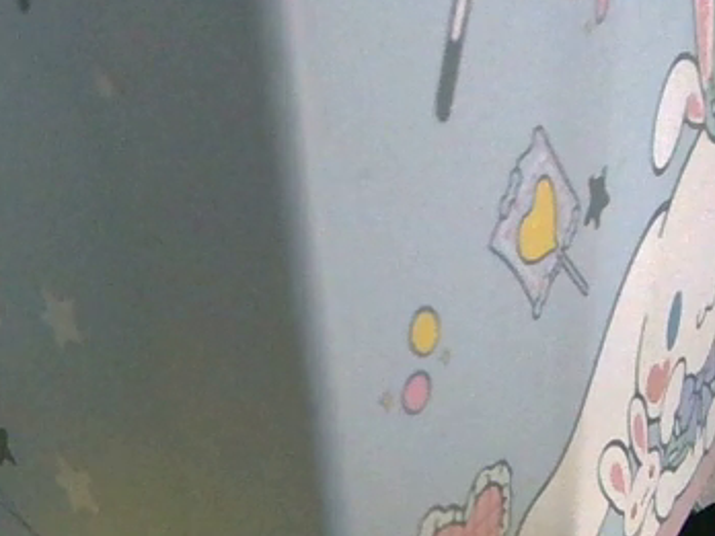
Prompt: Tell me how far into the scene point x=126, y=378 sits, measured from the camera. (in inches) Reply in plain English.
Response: Point x=126, y=378 is at a depth of 2.5 inches.

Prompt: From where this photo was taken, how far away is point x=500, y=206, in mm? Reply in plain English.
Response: The distance between the lens and point x=500, y=206 is 68 millimeters.

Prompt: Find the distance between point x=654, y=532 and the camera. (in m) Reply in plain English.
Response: Looking through the camera, point x=654, y=532 is about 0.122 meters away.

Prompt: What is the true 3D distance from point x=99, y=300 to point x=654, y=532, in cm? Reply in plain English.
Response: The vector from point x=99, y=300 to point x=654, y=532 has a length of 9.4 centimeters.

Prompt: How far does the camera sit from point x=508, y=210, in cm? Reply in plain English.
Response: Seen from the camera, point x=508, y=210 lies at a depth of 7.0 centimeters.

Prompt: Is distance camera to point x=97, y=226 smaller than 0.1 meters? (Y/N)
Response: Y

